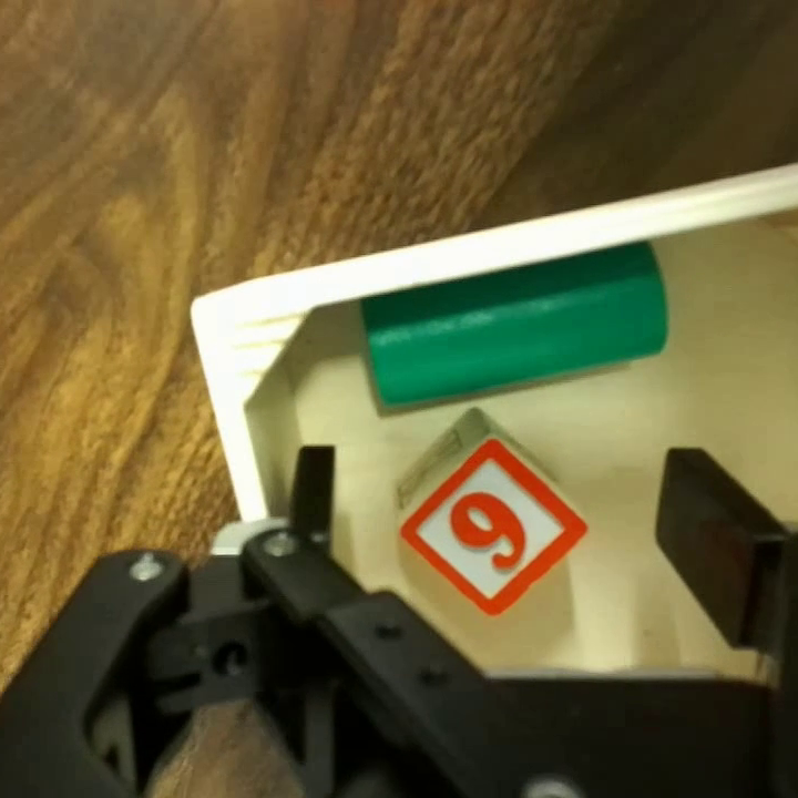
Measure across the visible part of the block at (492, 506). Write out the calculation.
True size ≈ 3.2 cm
Edge pixels: (434, 568), (536, 461)
Size in the image = sqrt((536 - 434)^2 + (568 - 461)^2) = 148 px
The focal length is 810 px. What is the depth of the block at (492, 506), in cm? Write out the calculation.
Depth = focal length * true size / size in the image = 810 * 3.2 / 148 = 17.5 cm
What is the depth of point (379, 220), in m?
0.19
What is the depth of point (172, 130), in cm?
18.8
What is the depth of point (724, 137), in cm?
18.5
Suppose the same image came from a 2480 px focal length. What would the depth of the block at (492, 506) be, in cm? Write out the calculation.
Depth = focal length * true size / size in the image = 2480 * 3.2 / 148 = 53.6 cm
